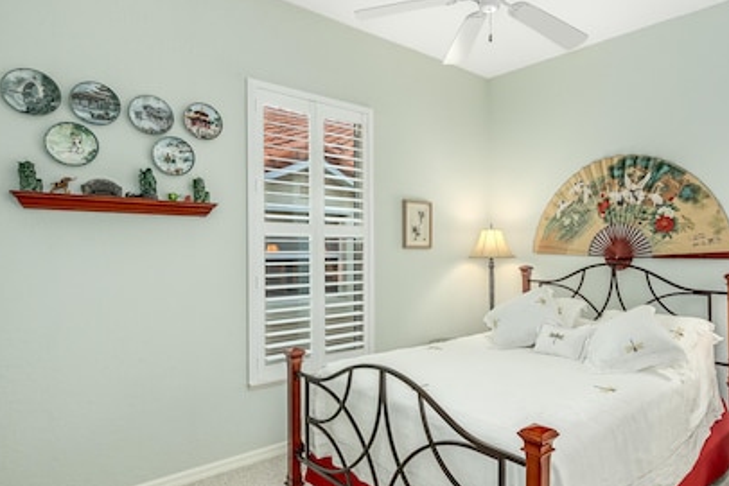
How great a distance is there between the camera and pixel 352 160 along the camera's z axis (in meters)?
3.93

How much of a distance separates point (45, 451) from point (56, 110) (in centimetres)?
172

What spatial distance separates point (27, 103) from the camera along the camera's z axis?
2750 mm

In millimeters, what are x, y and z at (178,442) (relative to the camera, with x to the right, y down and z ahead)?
(-1068, 1181, 3180)

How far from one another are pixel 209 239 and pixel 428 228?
1816 millimetres

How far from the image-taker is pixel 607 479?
1.87 meters

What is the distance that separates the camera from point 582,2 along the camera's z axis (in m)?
3.24

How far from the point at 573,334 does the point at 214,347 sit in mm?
2239

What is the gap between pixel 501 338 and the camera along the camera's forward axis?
3.36 meters

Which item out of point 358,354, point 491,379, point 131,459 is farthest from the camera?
point 358,354

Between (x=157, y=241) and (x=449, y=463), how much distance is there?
209cm

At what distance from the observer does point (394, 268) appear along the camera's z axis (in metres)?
4.14

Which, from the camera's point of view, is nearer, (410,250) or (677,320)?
(677,320)

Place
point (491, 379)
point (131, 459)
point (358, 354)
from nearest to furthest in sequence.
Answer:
1. point (491, 379)
2. point (131, 459)
3. point (358, 354)

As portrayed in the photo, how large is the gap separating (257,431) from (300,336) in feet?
2.19

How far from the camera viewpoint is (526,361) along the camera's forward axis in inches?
115

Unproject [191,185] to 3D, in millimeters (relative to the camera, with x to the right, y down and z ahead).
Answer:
(-1002, -339, 3218)

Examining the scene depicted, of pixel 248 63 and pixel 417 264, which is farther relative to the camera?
pixel 417 264

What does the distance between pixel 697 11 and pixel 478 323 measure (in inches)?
121

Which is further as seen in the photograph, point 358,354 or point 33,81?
point 358,354

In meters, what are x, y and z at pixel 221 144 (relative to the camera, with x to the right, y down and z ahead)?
(-0.86, -0.61, 3.35)

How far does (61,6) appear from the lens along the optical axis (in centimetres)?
287

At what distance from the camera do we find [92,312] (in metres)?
2.93
